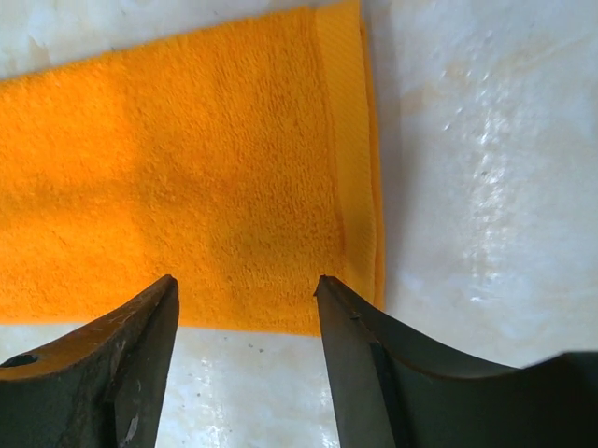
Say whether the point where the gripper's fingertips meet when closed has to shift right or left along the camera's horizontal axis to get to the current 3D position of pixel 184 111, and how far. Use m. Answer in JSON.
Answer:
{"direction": "left", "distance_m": 0.028}

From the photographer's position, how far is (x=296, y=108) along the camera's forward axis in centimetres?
14.9

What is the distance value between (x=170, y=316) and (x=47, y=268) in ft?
0.38

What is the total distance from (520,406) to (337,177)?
0.12m

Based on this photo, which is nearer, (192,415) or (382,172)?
(382,172)

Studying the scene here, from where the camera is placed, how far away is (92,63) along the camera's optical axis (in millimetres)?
156

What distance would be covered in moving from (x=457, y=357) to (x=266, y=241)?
103 mm

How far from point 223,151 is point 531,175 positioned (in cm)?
11.0

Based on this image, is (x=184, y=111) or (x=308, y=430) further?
(x=308, y=430)

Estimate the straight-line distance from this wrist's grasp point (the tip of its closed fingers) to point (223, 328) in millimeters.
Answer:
54

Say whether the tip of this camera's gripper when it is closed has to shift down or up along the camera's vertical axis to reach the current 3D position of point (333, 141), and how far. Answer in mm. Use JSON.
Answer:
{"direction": "up", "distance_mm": 52}

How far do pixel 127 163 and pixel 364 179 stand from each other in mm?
101

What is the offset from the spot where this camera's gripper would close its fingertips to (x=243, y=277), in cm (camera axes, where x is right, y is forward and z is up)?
(-0.7, 2.9, -0.2)

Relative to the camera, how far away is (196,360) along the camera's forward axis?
0.20 meters

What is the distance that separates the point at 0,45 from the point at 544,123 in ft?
0.73

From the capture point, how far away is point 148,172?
16.9cm

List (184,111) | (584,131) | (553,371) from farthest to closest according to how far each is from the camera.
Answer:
1. (184,111)
2. (584,131)
3. (553,371)

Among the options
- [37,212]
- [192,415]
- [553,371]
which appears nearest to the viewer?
[553,371]

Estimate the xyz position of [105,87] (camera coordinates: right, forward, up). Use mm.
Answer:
(-78, 156, 55)

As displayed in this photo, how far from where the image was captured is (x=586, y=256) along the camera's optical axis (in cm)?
14.8

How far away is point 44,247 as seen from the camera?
0.635ft

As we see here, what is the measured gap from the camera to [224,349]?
0.646 feet

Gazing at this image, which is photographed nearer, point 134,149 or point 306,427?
point 134,149

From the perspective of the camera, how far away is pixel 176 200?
171mm

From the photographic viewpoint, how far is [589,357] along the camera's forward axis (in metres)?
0.04

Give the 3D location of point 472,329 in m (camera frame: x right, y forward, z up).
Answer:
(0.068, 0.166, -0.042)

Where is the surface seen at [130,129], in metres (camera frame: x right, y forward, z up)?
(-0.072, 0.165, 0.040)
